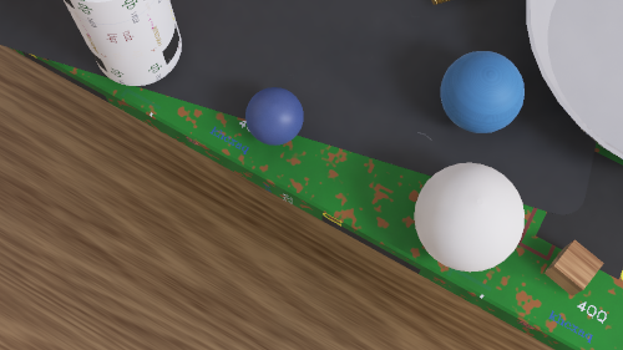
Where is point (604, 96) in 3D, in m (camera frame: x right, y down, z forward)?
(0.212, -0.057, 0.570)

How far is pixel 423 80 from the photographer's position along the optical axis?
57.7cm

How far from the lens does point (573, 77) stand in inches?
22.61

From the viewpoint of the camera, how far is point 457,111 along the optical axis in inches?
20.80

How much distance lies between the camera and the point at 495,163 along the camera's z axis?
0.557 metres

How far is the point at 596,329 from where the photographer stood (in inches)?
20.56

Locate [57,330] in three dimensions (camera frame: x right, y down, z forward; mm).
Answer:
(-366, 224, 1172)

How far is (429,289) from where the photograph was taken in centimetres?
119.6

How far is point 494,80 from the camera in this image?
51.5 cm

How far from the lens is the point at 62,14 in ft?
1.937

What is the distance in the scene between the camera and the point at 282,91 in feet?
1.753
